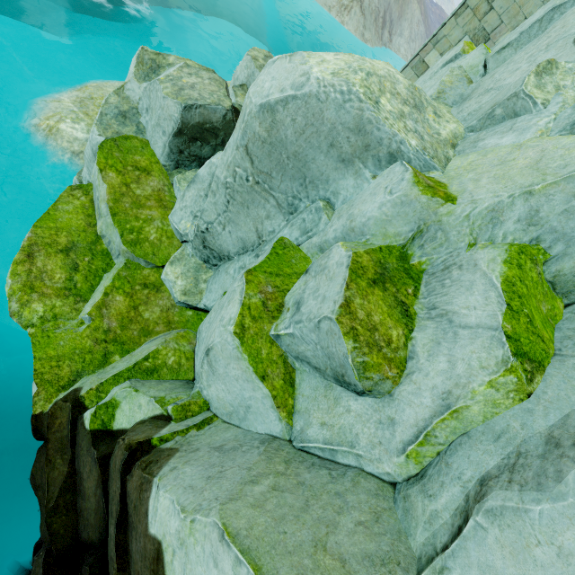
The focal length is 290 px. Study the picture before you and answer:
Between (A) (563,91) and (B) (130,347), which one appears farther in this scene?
(B) (130,347)

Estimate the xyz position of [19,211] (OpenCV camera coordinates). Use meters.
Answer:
(-7.97, -2.26, 8.55)

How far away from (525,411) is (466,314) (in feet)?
2.81

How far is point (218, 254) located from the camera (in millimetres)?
6238

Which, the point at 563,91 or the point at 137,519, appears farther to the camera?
the point at 563,91

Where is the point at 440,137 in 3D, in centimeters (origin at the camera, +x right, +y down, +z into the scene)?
(219, -215, 410)

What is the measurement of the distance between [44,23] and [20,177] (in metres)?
11.2

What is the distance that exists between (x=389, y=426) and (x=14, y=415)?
891 cm

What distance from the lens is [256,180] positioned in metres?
4.68

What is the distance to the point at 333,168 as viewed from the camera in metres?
4.11

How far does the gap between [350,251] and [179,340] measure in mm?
4316

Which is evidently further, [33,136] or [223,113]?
[33,136]

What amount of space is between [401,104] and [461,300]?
274 centimetres

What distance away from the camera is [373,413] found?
280 cm

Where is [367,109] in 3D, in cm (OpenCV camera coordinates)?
(99, -219, 354)

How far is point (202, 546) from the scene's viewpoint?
2.24 m

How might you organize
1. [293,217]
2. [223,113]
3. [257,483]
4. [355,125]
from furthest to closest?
[223,113] → [293,217] → [355,125] → [257,483]

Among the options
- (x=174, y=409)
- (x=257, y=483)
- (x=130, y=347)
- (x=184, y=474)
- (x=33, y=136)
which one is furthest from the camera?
(x=33, y=136)

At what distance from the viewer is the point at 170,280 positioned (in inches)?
252

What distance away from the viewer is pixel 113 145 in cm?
677

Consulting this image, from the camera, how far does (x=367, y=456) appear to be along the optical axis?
2.67 meters

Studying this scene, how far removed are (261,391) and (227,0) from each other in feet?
109

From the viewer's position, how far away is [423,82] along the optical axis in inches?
348
